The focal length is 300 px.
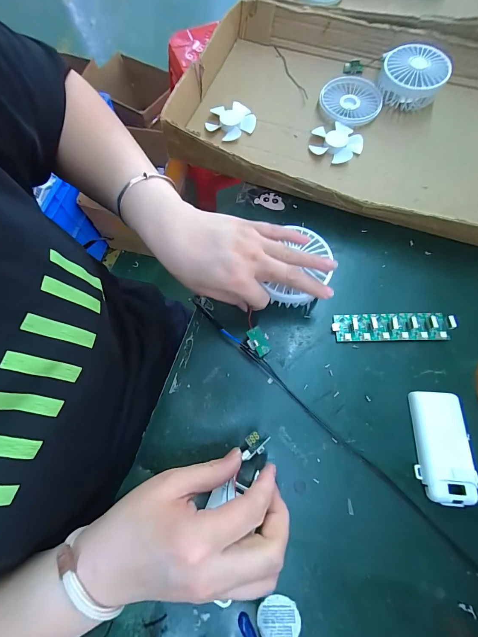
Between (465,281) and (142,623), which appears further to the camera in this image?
(465,281)

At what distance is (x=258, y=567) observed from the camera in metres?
0.201

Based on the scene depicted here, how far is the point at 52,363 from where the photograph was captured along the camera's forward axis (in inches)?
7.73

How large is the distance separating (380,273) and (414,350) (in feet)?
0.318

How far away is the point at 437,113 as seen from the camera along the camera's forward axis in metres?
0.438

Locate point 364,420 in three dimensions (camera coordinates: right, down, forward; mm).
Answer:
(123, 100, 308)

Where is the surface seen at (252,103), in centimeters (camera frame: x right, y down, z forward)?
(2.0, -32.5, 43.8)

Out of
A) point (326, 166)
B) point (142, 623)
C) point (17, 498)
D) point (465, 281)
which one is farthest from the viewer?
point (326, 166)

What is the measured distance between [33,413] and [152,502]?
0.328ft

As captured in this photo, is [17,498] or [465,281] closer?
[17,498]

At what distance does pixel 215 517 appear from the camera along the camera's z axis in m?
0.200

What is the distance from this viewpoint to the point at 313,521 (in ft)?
0.917

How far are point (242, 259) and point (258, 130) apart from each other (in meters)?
0.278

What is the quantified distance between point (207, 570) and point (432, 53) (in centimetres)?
64.3

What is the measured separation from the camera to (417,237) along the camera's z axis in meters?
0.369

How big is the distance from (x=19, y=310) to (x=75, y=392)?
0.233 feet

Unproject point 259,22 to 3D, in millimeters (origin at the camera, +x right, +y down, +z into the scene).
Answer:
(33, -469, 454)

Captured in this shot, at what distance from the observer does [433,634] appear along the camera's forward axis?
254mm

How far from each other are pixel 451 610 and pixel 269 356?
0.246m

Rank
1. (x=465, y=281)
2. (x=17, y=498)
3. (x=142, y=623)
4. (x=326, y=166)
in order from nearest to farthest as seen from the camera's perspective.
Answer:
1. (x=17, y=498)
2. (x=142, y=623)
3. (x=465, y=281)
4. (x=326, y=166)

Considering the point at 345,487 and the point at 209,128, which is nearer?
the point at 345,487

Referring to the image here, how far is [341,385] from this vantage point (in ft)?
1.047

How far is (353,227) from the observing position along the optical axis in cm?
37.9
